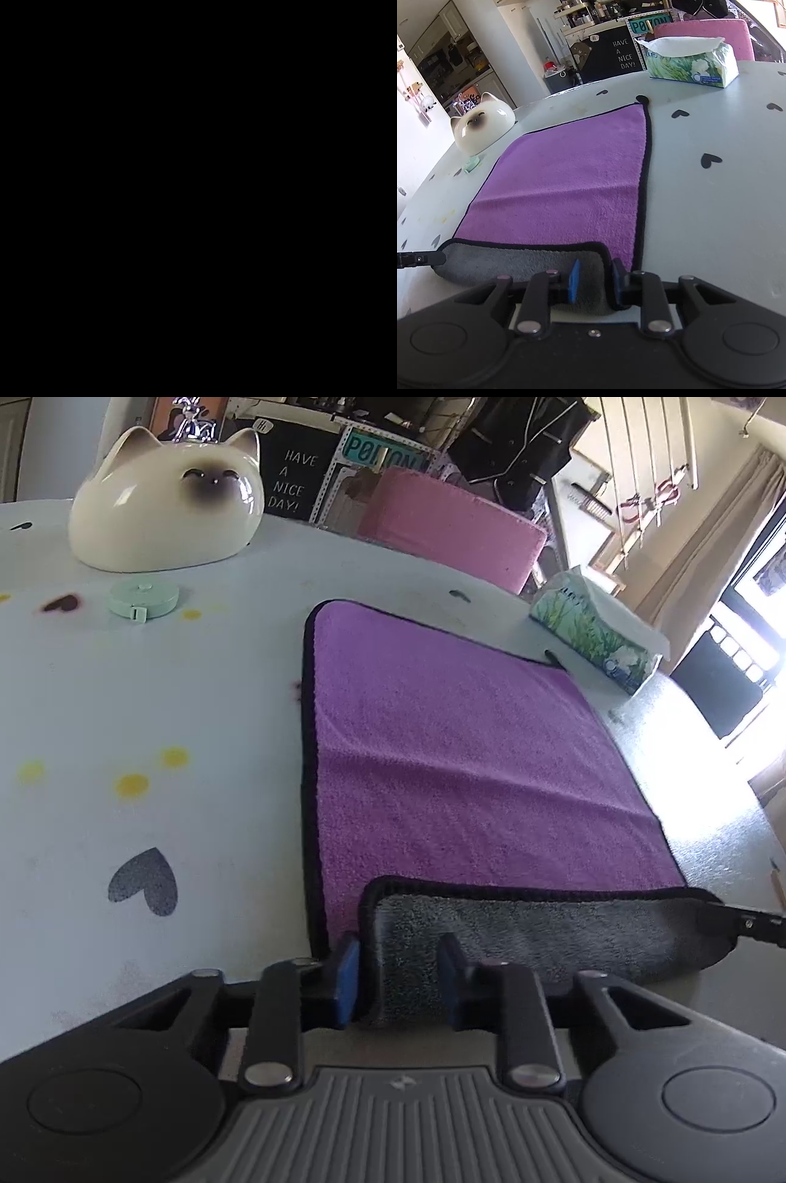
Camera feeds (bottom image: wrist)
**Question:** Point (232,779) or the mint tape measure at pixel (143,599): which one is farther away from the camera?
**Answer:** the mint tape measure at pixel (143,599)

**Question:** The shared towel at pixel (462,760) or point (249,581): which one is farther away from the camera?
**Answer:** point (249,581)

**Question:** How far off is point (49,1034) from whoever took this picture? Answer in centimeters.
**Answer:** 9.9 cm

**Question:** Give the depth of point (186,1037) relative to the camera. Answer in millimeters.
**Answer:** 63 mm

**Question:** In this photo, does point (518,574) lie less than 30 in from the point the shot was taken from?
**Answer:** no

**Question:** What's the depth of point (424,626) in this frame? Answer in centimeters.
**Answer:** 37.2 cm

